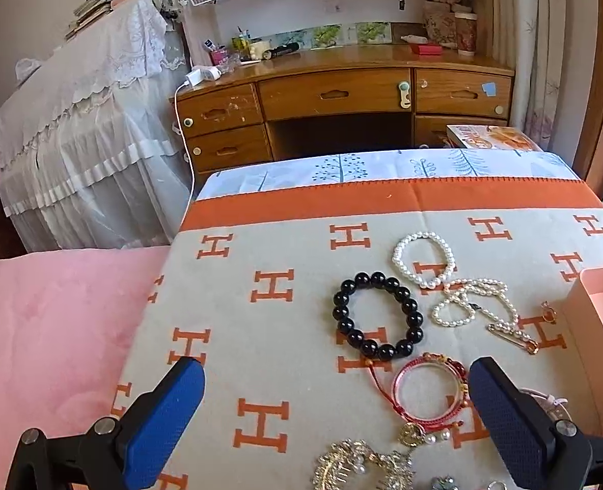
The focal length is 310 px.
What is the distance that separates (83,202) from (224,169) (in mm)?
727

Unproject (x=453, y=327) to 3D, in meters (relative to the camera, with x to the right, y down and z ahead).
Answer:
(0.136, 0.073, 0.250)

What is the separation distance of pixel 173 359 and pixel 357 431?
0.192 metres

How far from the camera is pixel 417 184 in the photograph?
0.414 metres

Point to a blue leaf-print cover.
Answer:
(386, 164)

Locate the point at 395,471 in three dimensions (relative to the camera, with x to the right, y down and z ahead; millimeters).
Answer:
(62, 156, 168)

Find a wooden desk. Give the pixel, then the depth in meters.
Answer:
(346, 98), 0.916 meters

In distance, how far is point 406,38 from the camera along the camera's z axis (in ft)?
3.599

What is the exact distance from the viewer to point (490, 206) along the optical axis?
1.170ft

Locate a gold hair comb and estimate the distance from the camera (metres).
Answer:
(363,483), 0.173 metres

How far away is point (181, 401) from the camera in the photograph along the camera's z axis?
3.47 inches

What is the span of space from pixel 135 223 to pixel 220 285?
3.834 feet

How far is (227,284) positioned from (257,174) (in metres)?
0.239

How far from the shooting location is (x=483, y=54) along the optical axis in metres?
0.884

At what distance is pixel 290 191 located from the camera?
0.458 m

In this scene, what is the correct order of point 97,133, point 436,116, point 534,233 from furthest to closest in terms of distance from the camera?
point 97,133, point 436,116, point 534,233

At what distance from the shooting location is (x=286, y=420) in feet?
0.728

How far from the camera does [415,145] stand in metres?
0.980

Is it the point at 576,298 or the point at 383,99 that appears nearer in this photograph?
the point at 576,298

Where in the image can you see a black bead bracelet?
(379,315)

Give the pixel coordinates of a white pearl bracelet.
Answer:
(423, 260)

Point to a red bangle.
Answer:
[430, 386]

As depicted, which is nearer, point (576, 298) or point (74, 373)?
point (576, 298)
